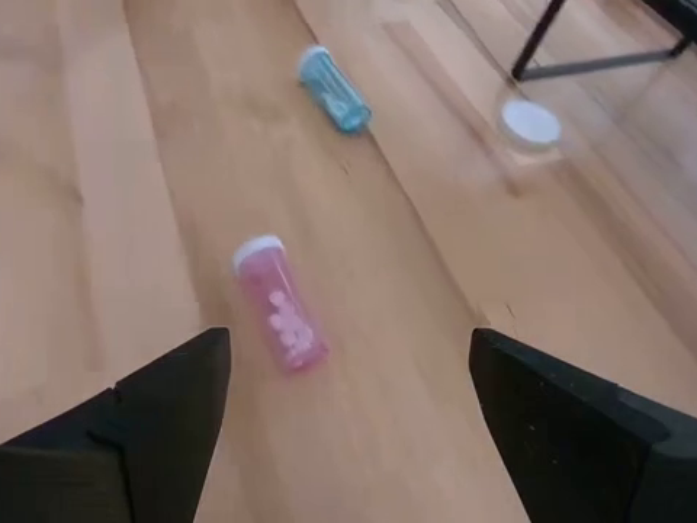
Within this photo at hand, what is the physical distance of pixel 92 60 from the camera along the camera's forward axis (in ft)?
1.004

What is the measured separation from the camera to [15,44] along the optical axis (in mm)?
300

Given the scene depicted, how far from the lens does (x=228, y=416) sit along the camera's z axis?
0.656 feet

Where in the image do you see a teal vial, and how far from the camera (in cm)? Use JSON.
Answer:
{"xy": [334, 89], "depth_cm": 31.7}

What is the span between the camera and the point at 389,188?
0.973 feet

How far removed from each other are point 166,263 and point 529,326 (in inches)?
7.67

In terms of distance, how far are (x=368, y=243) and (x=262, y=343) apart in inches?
3.37

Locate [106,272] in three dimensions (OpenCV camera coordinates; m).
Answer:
(-0.120, 0.005, 0.224)

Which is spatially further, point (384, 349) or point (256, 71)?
point (256, 71)

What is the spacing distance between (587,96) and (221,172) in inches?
12.23

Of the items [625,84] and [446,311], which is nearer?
[446,311]

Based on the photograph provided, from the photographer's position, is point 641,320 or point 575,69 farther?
point 575,69

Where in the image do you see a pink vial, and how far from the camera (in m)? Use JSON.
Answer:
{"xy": [280, 308], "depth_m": 0.228}

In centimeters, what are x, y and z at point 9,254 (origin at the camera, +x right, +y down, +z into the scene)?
(-16.7, -0.3, 21.8)

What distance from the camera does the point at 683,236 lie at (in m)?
0.329

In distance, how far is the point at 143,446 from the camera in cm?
6.2

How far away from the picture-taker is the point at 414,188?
30.1cm

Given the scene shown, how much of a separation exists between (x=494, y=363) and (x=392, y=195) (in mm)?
205

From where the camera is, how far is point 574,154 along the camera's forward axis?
0.354m
